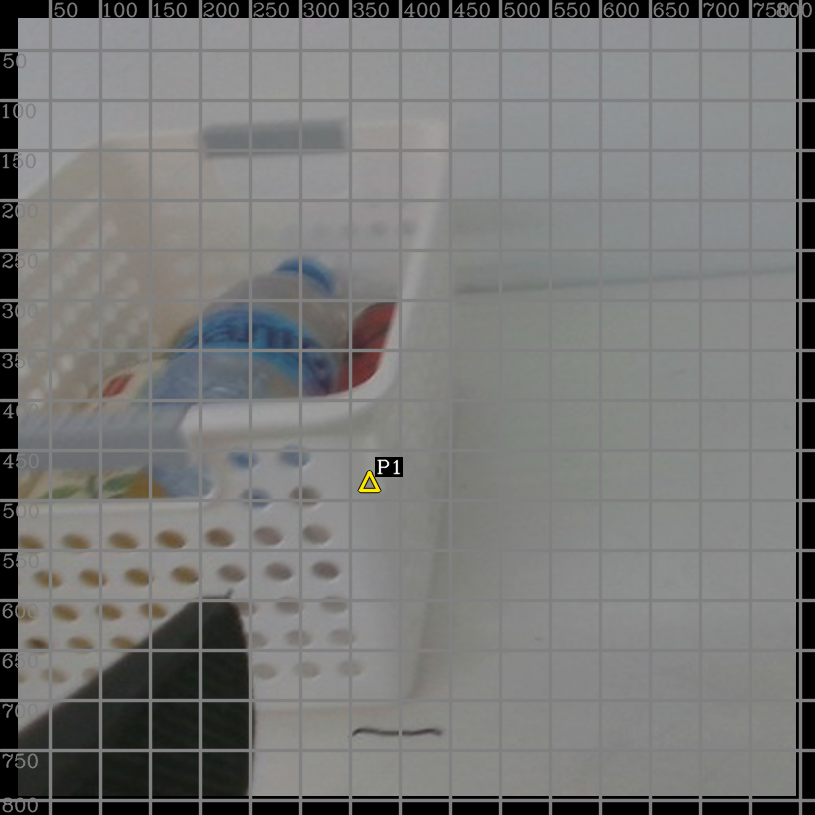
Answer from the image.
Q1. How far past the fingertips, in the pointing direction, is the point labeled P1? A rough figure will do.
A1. Roughly 0.15 m.

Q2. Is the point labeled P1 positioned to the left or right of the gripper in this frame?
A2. That's left.

